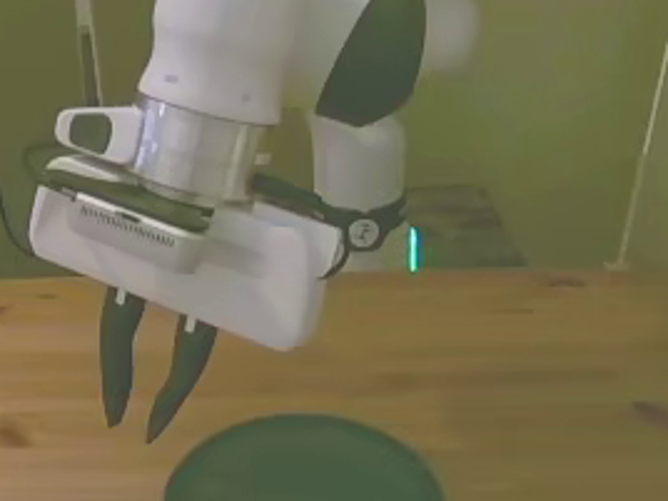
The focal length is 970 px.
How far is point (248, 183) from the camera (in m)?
0.564
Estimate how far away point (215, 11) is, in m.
0.519
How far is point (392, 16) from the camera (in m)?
0.597
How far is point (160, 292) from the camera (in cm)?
60.1
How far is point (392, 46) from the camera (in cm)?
59.5
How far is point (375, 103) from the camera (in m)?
0.616
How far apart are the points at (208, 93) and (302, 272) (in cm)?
11.4
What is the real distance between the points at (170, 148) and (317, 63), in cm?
12.5
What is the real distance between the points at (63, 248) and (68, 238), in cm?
0.8
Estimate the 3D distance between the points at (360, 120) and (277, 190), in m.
0.103
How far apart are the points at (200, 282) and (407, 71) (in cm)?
18.9
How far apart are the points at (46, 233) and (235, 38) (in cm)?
18.4
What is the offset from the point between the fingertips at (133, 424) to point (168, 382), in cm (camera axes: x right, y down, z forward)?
2.5, -3.0, -3.2
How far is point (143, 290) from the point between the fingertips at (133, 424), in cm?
10.1
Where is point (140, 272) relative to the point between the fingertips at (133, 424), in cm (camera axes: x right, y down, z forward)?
0.9, -9.9, -5.0
